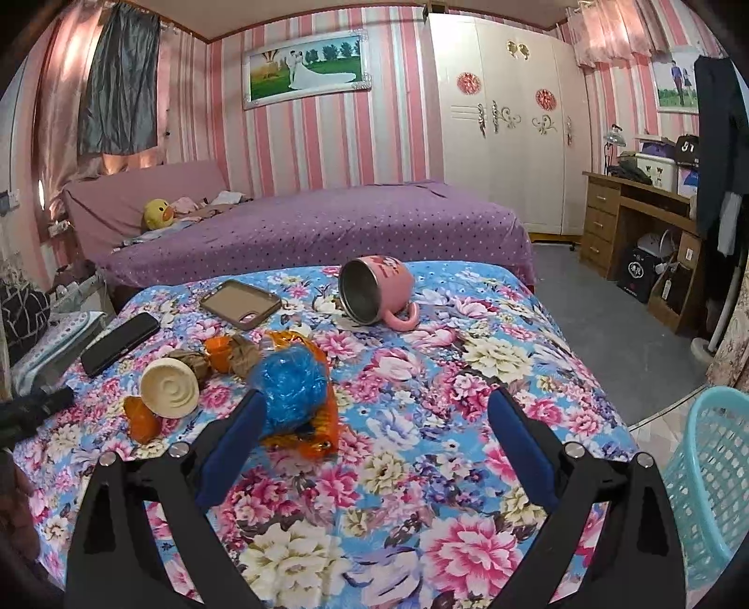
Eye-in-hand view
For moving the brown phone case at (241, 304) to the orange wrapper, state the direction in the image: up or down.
Down
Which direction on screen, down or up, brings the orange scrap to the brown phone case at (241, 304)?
Up
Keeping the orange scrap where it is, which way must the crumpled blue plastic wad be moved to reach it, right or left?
Left
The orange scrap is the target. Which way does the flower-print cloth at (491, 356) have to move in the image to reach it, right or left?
Left
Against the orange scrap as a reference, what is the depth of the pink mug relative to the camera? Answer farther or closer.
Farther
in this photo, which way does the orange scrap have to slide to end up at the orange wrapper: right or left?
Right
